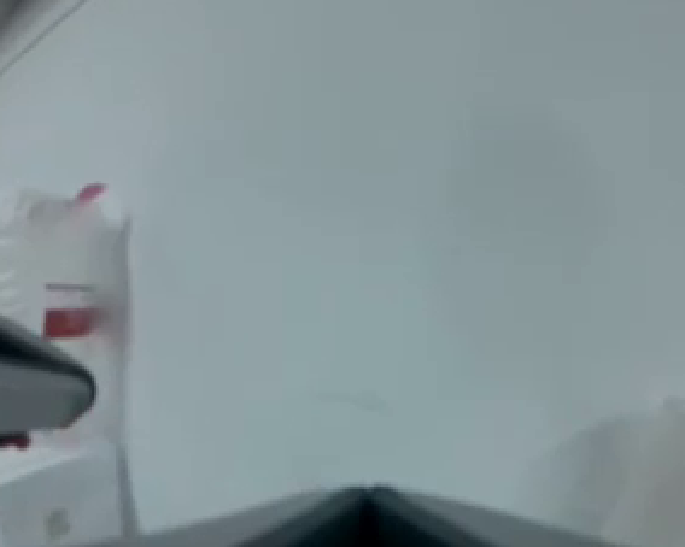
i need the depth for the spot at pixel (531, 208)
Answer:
41.5 centimeters
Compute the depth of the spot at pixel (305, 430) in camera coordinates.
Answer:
50.5 centimeters
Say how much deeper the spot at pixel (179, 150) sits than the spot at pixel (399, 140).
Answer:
18.1 centimeters
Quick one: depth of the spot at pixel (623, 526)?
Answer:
25.9 centimeters
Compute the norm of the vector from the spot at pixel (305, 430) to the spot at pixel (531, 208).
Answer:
43.8 centimeters
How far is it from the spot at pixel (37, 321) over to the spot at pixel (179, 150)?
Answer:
41.3 centimeters
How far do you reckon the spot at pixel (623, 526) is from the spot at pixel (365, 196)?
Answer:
51.3 centimeters
